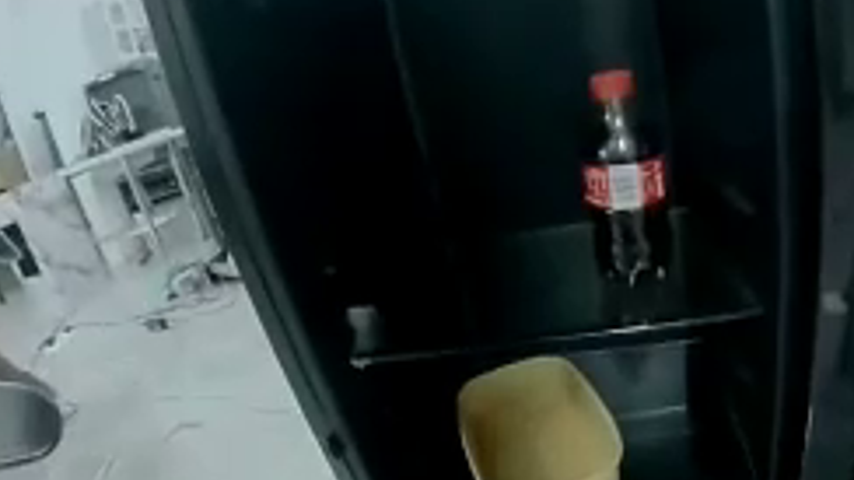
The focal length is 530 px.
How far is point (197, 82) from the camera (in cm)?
27.3
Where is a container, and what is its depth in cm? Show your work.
Pixel: (540, 439)
Edges: (470, 466), (609, 419)
Apparent span = √((609 − 470)² + (466 − 419)²) = 147 px
Real span ≈ 11.8 cm
Distance from the camera = focal length × real span / apparent span = 530 × 11.8 / 147 = 42.5 cm
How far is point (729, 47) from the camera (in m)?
0.28
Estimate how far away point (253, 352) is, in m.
1.67
